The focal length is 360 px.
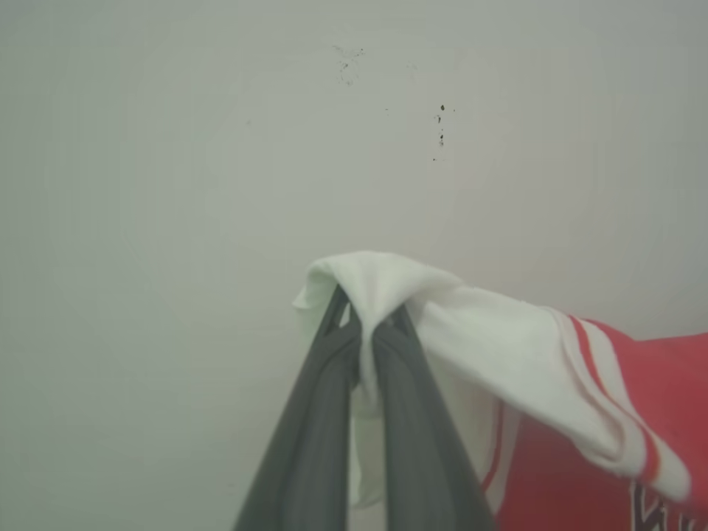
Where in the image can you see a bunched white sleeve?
(498, 346)

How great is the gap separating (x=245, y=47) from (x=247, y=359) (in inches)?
11.31

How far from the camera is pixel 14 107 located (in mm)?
306

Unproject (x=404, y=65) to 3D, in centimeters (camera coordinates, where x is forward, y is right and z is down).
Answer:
(32.4, 4.6, -18.5)

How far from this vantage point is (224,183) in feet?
1.115

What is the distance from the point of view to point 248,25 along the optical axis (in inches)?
12.82

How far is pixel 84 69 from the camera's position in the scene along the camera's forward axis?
32.3cm

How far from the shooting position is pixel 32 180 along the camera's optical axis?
0.315m

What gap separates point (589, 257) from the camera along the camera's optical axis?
1.163ft

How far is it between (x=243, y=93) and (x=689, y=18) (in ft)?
1.489

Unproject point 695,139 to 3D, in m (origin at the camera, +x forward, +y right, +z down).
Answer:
(0.342, 0.358, -0.132)

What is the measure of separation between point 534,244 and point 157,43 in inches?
15.76

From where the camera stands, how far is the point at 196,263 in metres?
0.340

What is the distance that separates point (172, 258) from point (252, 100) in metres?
0.163

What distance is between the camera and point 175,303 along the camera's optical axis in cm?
34.0

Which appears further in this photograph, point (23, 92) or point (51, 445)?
point (51, 445)
